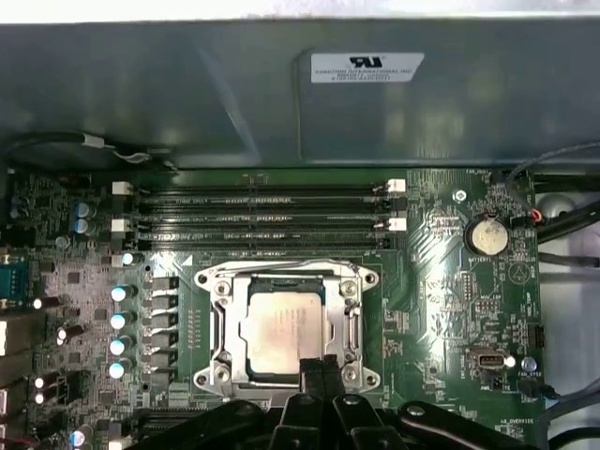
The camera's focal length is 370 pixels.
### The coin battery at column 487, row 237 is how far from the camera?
Close to 204 millimetres.

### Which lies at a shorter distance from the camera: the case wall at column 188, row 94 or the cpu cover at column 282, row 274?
the case wall

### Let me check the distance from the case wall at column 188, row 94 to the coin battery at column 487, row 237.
Roughly 170 millimetres in a straight line.

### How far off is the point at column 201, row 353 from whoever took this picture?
206 millimetres.

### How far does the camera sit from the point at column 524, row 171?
The point at column 524, row 171 sits about 204 millimetres away.

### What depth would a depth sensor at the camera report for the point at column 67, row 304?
210 millimetres or so.

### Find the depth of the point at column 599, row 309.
Roughly 220 millimetres from the viewpoint.

